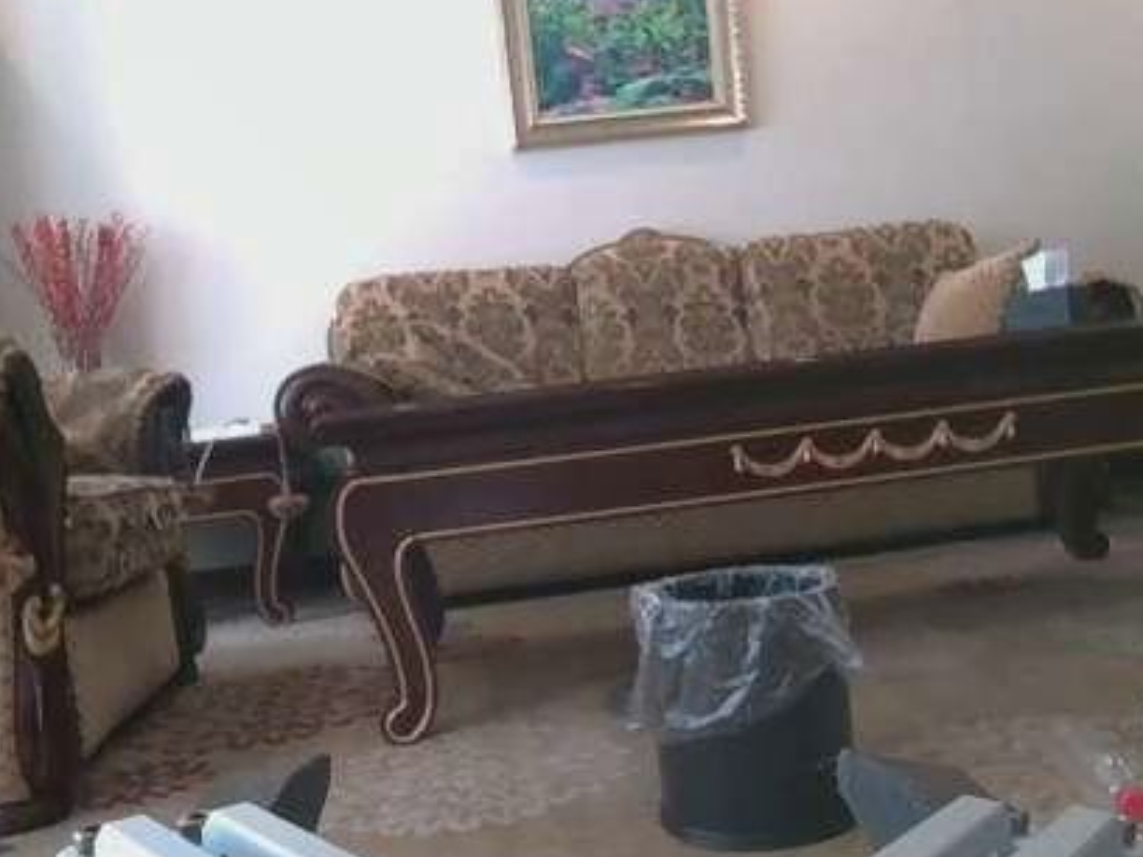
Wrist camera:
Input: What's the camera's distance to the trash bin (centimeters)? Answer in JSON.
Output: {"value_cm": 111.0}
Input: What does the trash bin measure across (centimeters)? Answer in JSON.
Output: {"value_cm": 22.4}
